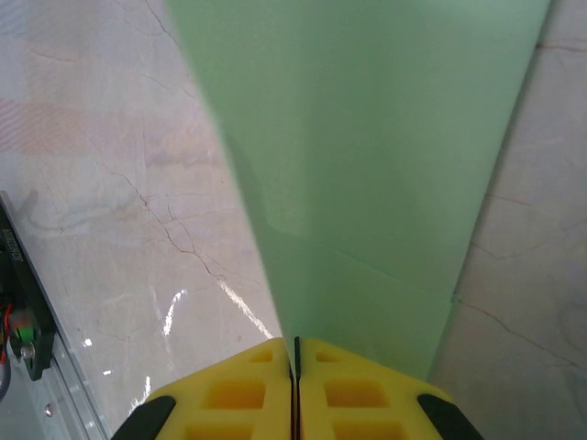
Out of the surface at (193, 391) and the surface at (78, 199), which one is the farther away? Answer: The surface at (78, 199)
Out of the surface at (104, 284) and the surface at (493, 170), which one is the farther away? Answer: The surface at (104, 284)
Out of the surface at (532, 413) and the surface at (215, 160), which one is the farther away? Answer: The surface at (215, 160)
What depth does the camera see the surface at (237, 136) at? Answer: Approximately 0.119 metres
